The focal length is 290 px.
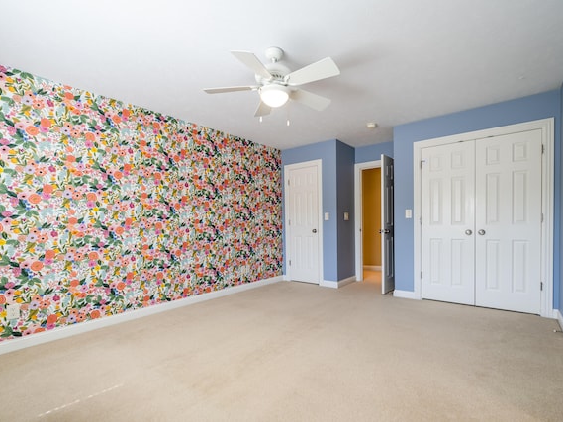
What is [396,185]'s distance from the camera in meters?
4.12

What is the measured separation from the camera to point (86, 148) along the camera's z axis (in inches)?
122

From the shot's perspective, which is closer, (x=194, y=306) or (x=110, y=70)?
(x=110, y=70)

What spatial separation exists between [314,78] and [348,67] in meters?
0.64

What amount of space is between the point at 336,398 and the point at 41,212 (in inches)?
118

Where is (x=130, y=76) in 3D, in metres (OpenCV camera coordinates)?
(-1.41, -1.26, 2.78)

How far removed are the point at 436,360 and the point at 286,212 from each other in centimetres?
360

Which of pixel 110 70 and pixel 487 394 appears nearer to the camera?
pixel 487 394

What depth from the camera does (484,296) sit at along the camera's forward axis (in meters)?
3.42

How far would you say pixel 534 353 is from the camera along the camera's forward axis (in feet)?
7.36

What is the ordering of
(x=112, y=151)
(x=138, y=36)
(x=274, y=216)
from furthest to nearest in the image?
(x=274, y=216), (x=112, y=151), (x=138, y=36)

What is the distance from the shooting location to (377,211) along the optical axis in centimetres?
640

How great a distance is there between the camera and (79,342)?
9.11ft

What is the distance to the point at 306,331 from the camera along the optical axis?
9.46 ft

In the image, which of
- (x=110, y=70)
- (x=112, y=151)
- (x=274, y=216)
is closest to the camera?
(x=110, y=70)

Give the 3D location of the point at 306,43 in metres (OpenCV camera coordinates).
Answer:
(0.19, -1.28, 2.22)

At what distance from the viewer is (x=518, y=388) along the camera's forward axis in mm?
1798

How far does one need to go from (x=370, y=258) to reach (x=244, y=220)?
126 inches

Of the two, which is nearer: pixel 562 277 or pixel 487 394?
pixel 487 394

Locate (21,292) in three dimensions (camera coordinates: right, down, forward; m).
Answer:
(-2.29, 0.72, 2.67)

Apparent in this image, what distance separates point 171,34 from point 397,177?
3.25 m

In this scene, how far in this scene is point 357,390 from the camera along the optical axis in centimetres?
185

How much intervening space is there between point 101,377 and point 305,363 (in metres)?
1.49
